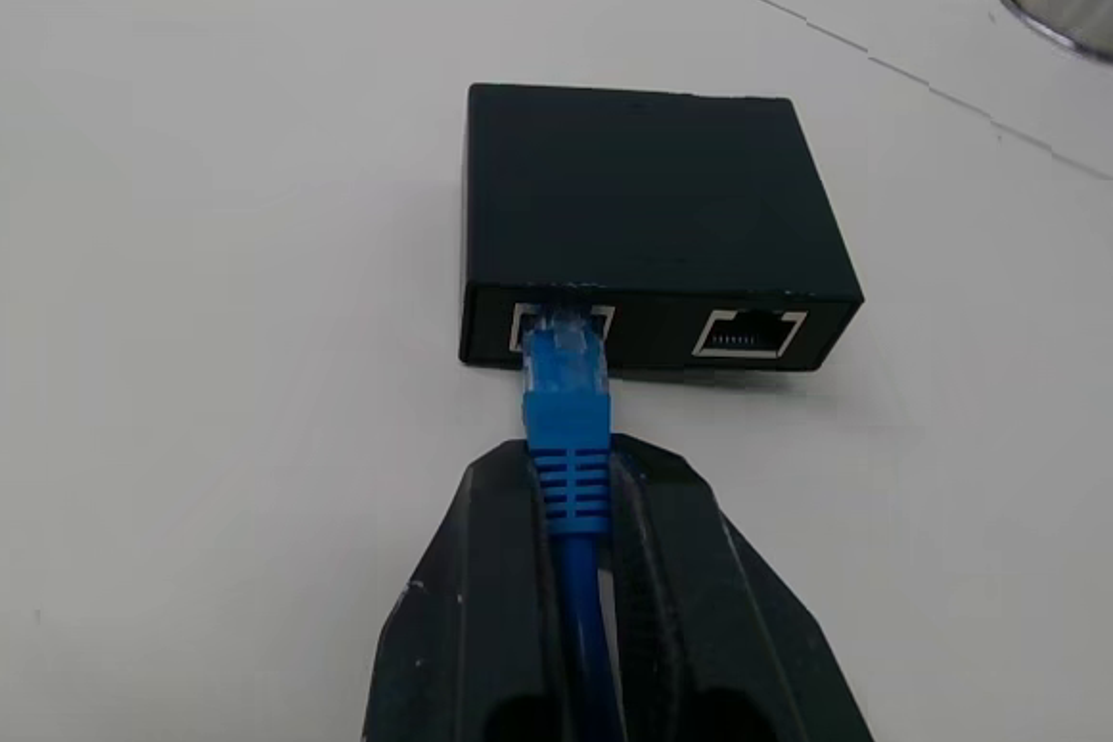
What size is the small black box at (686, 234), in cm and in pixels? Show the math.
Real size ~ 5.5 cm
Opposite edges: (466, 224), (841, 242)
Apparent size = sqrt((841 - 466)**2 + (242 - 224)**2) = 375 px
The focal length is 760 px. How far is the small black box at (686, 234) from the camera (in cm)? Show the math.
Depth = focal length * real size / apparent size = 760 * 5.5 / 375 = 11.1 cm
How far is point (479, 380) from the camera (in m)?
0.12
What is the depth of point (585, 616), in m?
0.09
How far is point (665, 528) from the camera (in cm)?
7.0
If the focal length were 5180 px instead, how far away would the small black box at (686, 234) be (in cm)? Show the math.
Depth = focal length * real size / apparent size = 5180 * 5.5 / 375 = 76.0 cm
